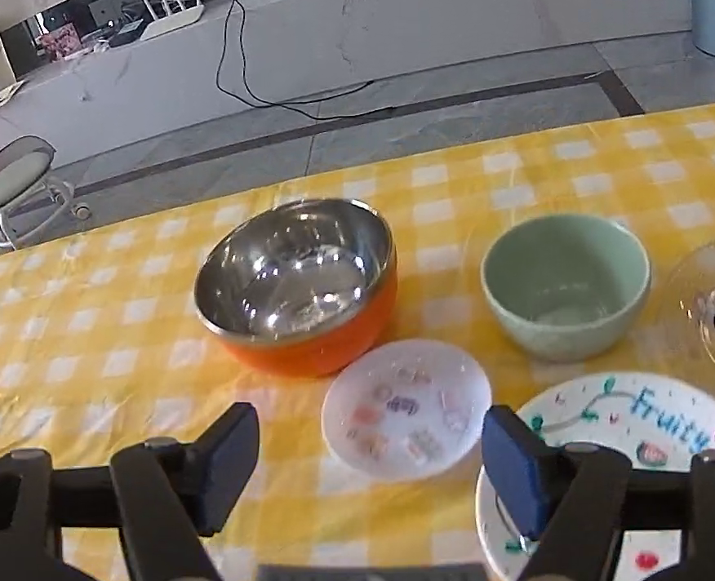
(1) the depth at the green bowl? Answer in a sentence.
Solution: Measured from the camera, the green bowl is 36.0 cm away.
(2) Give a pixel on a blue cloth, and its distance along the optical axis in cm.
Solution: I can't find the blue cloth in this picture.
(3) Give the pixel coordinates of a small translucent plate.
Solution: (406, 410)
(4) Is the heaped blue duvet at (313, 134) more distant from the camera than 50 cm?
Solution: This photo doesn't show any heaped blue duvet.
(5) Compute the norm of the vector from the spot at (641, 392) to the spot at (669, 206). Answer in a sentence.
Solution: A string stretched from the spot at (641, 392) to the spot at (669, 206) would measure 17.8 cm.
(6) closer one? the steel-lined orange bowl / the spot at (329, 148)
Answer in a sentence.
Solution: Of the spot at (329, 148) and the steel-lined orange bowl, the one nearer the lens is the steel-lined orange bowl.
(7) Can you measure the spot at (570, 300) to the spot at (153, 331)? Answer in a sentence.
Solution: The spot at (153, 331) lies at a distance from the spot at (570, 300) of about 30.5 cm.
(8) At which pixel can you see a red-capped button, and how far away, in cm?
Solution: There isn't a red-capped button in this view.
